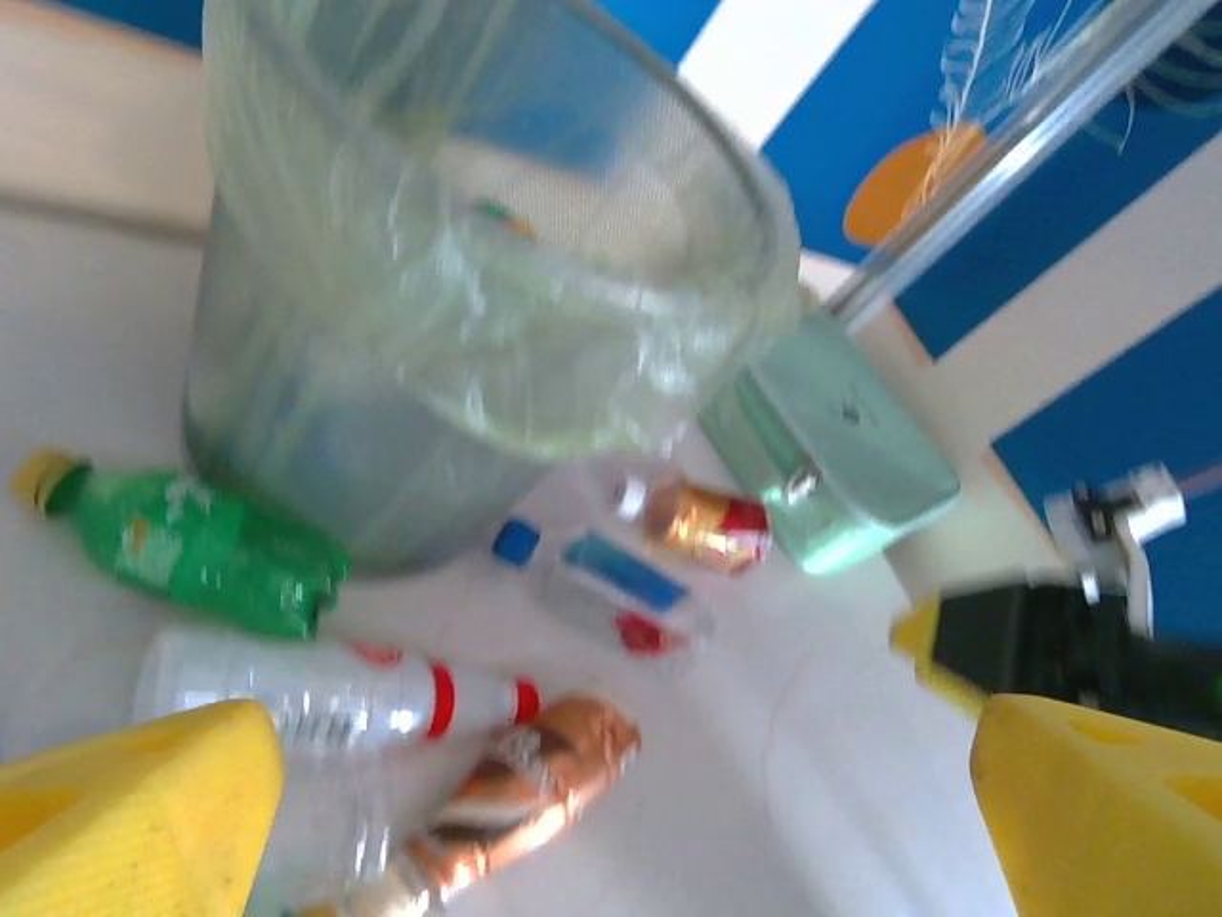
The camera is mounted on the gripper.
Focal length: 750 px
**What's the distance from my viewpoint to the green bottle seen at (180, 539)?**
The camera is 0.357 m from the green bottle seen at (180, 539).

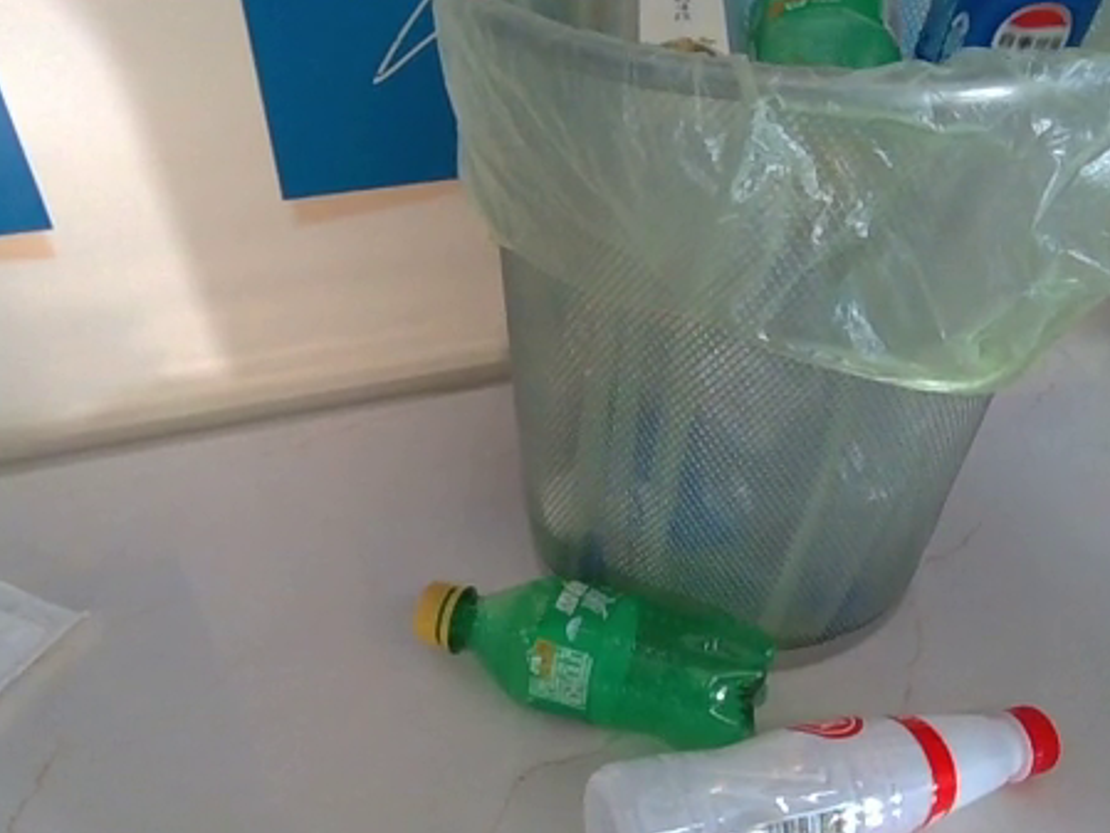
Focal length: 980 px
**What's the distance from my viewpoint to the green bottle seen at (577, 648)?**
The camera is 0.411 m from the green bottle seen at (577, 648).

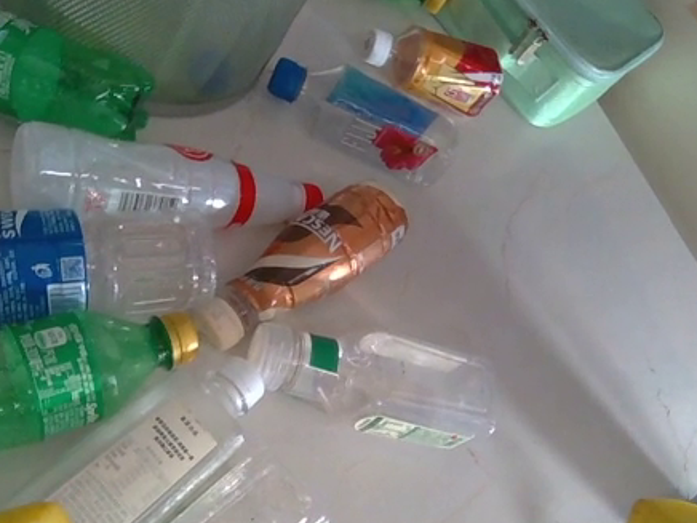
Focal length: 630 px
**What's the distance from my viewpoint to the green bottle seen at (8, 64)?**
The camera is 0.364 m from the green bottle seen at (8, 64).

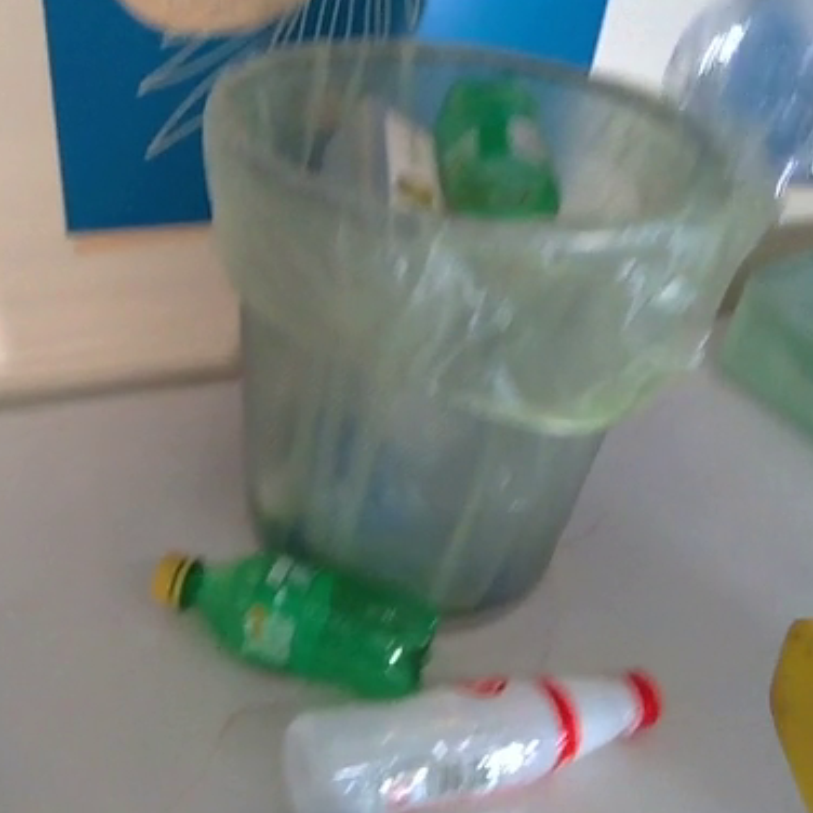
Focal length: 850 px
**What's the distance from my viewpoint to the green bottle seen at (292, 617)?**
The camera is 0.450 m from the green bottle seen at (292, 617).

